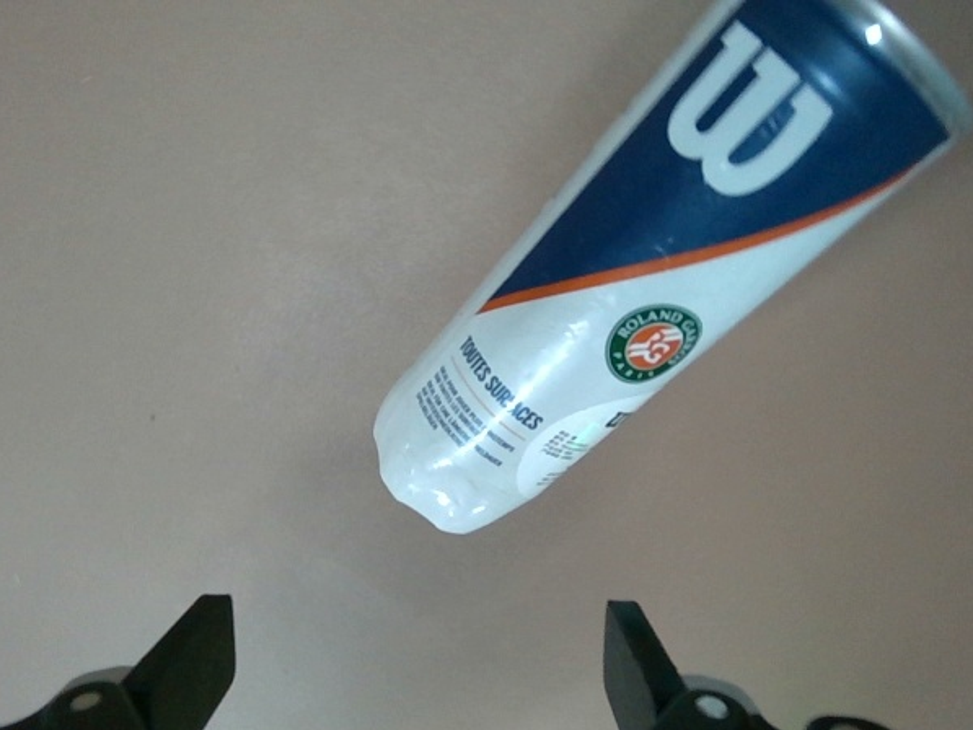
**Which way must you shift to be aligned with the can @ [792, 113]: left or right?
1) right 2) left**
1)

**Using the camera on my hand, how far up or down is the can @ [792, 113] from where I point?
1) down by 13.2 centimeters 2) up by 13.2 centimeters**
2)

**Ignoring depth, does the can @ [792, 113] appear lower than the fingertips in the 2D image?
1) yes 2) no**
2)

